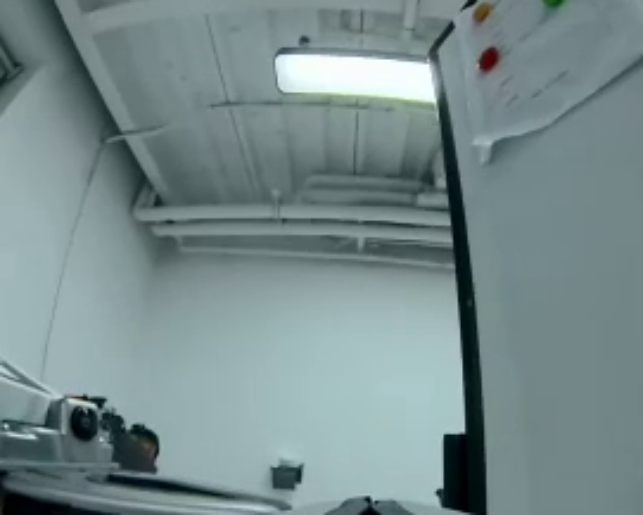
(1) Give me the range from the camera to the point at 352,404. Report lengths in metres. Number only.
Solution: 1.990
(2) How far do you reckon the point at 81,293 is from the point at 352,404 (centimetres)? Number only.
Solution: 163.2
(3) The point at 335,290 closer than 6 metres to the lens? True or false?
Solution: True.
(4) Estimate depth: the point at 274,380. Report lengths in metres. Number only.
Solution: 2.097
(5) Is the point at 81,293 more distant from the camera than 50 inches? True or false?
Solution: True.
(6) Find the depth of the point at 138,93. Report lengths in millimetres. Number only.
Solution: 1923
